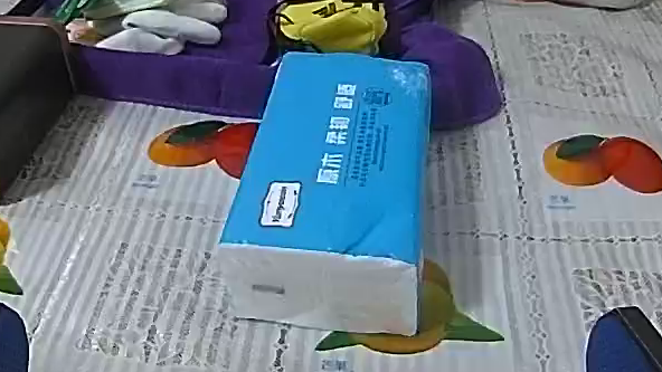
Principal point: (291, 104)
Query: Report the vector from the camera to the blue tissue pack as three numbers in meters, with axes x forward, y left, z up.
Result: [0.295, -0.006, -0.049]
